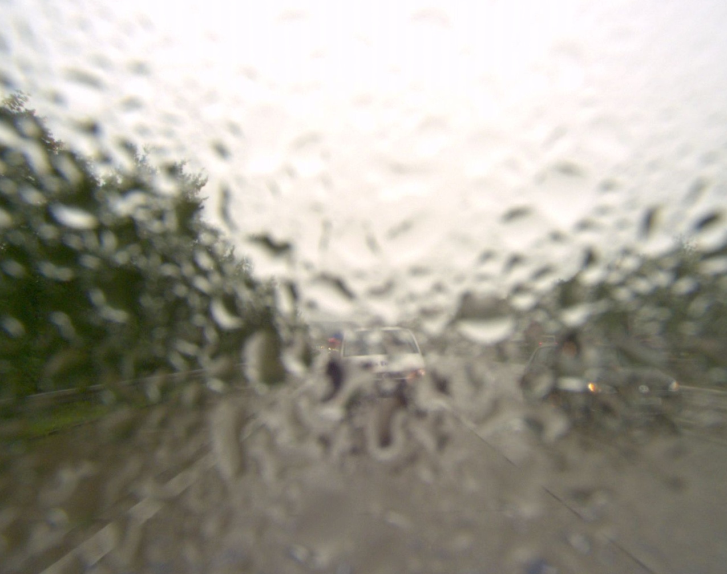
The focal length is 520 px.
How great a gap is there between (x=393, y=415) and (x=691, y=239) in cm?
6676

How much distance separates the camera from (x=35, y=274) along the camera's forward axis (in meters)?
15.3

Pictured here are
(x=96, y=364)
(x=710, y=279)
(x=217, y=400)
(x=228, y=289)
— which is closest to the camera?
(x=217, y=400)

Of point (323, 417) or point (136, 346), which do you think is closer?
point (323, 417)

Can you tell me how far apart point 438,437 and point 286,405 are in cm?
623

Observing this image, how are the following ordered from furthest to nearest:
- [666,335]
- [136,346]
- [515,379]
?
[666,335]
[136,346]
[515,379]

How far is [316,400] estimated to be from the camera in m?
13.0

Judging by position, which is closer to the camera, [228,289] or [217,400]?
[217,400]

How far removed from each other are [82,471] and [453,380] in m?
15.8

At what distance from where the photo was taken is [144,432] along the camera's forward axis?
1008 centimetres

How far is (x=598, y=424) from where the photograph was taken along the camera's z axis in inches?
392

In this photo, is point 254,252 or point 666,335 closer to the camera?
point 254,252

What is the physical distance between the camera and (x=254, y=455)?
760 centimetres

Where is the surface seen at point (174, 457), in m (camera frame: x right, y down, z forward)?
(-2.92, 2.63, 7.73)

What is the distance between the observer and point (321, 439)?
8.73 metres

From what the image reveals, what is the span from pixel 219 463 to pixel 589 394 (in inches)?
286

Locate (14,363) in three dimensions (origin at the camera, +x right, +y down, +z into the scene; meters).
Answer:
(-9.87, 2.20, 14.48)

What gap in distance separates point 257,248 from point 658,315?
46613 mm

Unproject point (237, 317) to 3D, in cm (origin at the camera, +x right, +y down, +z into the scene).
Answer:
(-968, 248, 3949)

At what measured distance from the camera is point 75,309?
17799mm

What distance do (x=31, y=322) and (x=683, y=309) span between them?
61250 mm

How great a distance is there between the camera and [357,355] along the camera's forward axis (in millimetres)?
11867

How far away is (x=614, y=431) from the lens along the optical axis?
29.7 ft
